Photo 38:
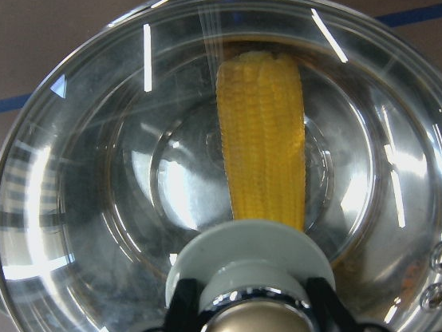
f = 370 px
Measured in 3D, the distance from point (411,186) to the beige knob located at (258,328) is 0.13m.
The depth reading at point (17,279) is 0.19m.
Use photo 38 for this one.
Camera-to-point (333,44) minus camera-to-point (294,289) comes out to 0.03m.
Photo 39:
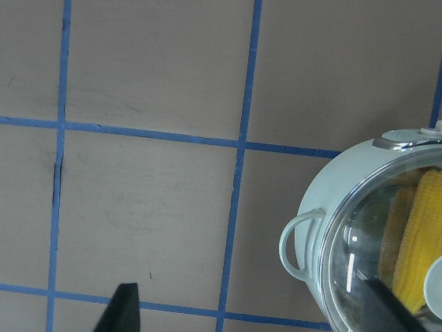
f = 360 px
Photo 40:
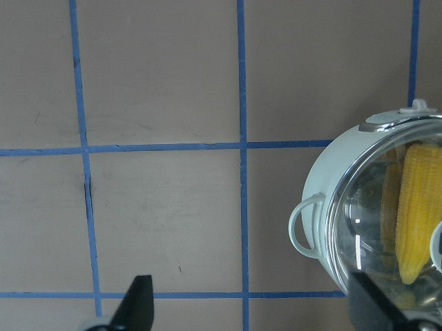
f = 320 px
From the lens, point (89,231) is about 0.50m away.
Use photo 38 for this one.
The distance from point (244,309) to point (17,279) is 0.13m.
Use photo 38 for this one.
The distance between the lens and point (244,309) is 0.13m.
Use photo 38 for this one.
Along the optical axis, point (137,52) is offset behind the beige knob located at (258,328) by 0.04m.
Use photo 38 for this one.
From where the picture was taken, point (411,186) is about 0.21m away.
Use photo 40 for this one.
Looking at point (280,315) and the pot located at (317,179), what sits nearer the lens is the pot located at (317,179).
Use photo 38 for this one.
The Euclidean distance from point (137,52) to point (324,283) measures 0.13m.
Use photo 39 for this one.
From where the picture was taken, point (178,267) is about 0.50m away.
